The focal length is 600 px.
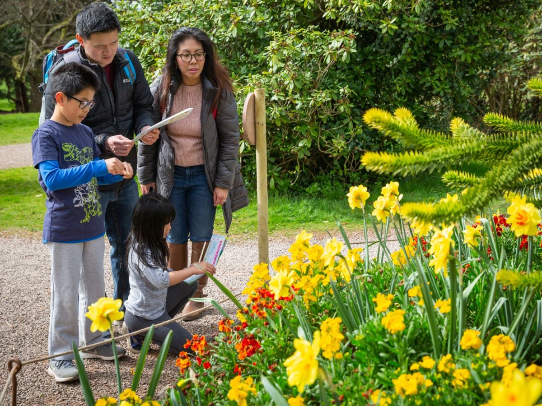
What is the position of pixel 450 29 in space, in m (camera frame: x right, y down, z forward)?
(1.98, -1.92, 6.62)

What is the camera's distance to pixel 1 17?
786 inches

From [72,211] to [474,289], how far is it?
2.03 meters

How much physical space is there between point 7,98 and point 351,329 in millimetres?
27240

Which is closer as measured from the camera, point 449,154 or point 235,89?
point 449,154

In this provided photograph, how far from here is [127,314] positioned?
3449mm

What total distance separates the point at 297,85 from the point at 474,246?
3.91 meters

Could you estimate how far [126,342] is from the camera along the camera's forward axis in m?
3.75

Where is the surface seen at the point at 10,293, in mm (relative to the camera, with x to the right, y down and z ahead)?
(-2068, 720, 4895)

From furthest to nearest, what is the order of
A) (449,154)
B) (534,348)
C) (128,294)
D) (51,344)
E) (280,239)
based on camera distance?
(280,239) → (128,294) → (51,344) → (534,348) → (449,154)

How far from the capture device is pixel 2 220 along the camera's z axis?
7379mm

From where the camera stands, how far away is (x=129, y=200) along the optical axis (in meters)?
3.86

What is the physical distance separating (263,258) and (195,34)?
1.43m

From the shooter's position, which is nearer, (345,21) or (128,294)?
(128,294)

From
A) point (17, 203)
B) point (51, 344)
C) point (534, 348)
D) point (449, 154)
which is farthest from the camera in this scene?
point (17, 203)

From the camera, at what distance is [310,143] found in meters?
6.50

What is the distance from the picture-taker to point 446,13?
641 centimetres

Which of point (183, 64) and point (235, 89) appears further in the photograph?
point (235, 89)

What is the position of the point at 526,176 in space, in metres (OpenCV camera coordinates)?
(0.76, -0.08, 1.77)

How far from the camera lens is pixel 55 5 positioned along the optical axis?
1901cm

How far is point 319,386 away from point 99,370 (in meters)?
2.02

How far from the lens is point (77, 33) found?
3.50m

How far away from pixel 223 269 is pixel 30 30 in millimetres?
15840
